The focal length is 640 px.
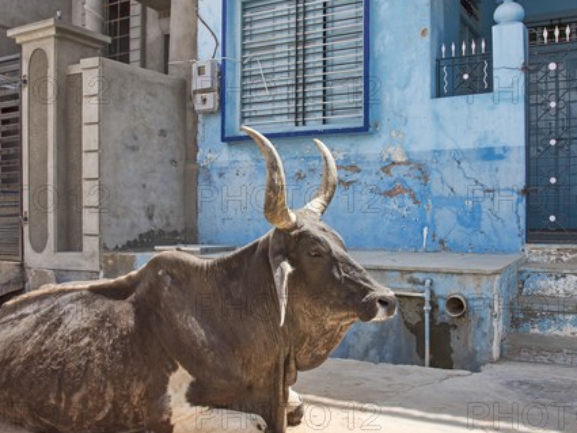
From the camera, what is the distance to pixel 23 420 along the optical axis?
351 cm

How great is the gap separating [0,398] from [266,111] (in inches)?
227

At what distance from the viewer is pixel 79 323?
351 centimetres

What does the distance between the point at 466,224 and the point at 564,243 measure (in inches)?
41.9

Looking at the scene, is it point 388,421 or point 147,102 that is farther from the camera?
point 147,102

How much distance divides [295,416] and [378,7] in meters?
5.70

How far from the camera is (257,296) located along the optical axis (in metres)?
3.31

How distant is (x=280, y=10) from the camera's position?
8.58 metres

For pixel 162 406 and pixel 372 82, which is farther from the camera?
pixel 372 82

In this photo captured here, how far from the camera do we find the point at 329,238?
3.17 meters

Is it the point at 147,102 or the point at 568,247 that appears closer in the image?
the point at 568,247

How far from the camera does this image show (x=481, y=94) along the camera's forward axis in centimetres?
691

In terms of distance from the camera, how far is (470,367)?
532 centimetres

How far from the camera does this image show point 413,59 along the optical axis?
7.51 metres

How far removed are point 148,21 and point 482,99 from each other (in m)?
7.78

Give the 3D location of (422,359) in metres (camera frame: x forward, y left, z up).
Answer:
(5.52, -1.19, -1.26)

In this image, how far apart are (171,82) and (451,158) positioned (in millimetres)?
4174

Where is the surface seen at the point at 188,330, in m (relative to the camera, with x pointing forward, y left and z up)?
(3.27, 0.51, -0.58)

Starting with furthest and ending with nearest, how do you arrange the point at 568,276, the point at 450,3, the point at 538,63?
the point at 450,3
the point at 538,63
the point at 568,276

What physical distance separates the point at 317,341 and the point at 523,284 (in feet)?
11.4

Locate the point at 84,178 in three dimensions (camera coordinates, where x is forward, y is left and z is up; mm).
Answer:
(8152, 2534, 471)

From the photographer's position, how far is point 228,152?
8.84 meters

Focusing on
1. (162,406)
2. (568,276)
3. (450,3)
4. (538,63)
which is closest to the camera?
(162,406)
